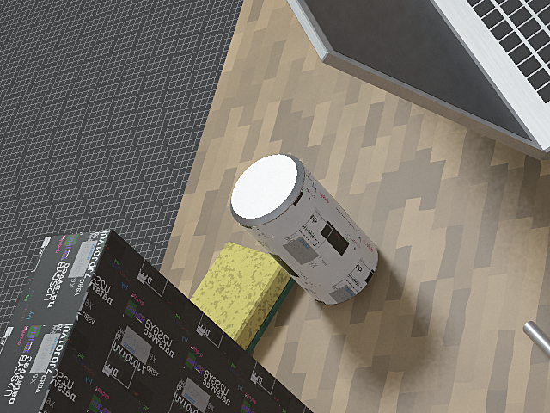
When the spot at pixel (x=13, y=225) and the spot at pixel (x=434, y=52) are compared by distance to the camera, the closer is the spot at pixel (x=434, y=52).
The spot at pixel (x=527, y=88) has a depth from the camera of 114.0 centimetres.
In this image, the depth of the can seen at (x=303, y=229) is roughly 106.5 centimetres.
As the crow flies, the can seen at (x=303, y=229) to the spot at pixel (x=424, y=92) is 13.6 centimetres.
